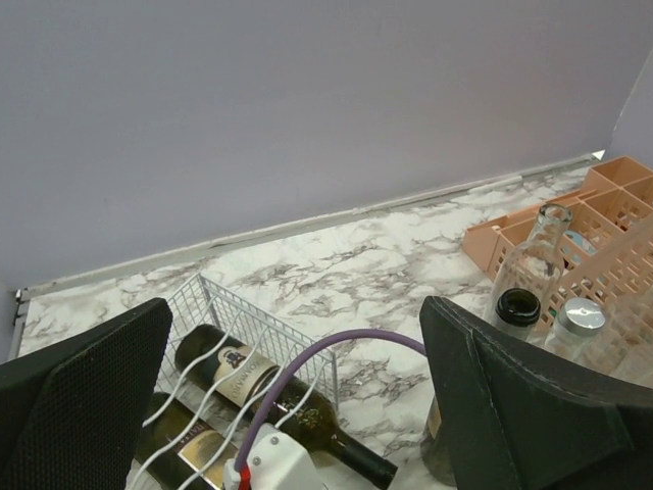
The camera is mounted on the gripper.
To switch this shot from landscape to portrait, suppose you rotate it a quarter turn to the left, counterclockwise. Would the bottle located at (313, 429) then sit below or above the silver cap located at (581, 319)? Below.
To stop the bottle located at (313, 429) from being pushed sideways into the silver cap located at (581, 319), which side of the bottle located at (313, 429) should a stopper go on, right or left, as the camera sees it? Right.
